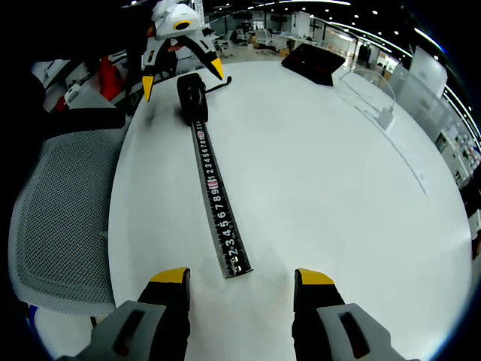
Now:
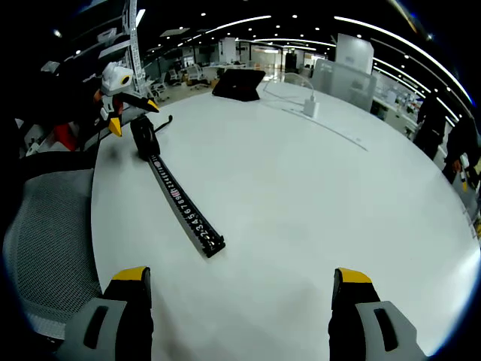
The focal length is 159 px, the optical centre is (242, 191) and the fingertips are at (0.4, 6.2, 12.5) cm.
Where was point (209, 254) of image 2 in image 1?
[230, 275]
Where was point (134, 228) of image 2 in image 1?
[158, 208]
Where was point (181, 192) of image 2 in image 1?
[220, 185]
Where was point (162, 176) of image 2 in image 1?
[203, 154]
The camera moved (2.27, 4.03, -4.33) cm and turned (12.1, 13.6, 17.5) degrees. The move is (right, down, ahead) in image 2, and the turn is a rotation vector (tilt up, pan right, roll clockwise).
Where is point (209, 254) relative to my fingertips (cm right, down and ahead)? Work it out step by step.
Match in image 1: (230, 275)
Lens distortion: small
With the camera's turn undone = (230, 275) rotated by (-12.1, -13.6, -17.5) degrees = (223, 333)
Shift in y = 333 - 254 = 79 px
Pixels from centre = 333 - 191 = 142 px
Depth = (focal length × move down - pixels from centre × move ahead) / shift = (159 × 4.03 - 142 × (-4.33)) / 79 = (640.77 - (-614.86)) / 79 = 1255.63 / 79 = 15.9 cm
Right of the camera ≈ -3.5 cm
Down from the camera ≈ 6.7 cm
From the fingertips = (right, down, depth) - fingertips = (-3.5, 6.7, 15.9) - (0.4, 6.2, 12.5) = (-3.9, 0.5, 3.4) cm
Would the fingertips close on that exact spot? no
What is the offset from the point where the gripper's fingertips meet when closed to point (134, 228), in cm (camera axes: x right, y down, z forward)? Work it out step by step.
Match in image 1: (158, 208)
Lens distortion: large, but it mostly cancels out here
With the camera's turn undone = (158, 208) rotated by (-12.1, -13.6, -17.5) degrees = (111, 288)
Shift in y = 288 - 228 = 60 px
Pixels from centre = 288 - 191 = 97 px
Depth = (focal length × move down - pixels from centre × move ahead) / shift = (159 × 4.03 - 97 × (-4.33)) / 60 = (640.77 - (-420.01)) / 60 = 1060.78 / 60 = 17.7 cm
Right of the camera ≈ -14.5 cm
Down from the camera ≈ 4.9 cm
From the fingertips = (right, down, depth) - fingertips = (-14.5, 4.9, 17.7) - (0.4, 6.2, 12.5) = (-14.9, -1.3, 5.2) cm
Would the fingertips close on that exact spot? no
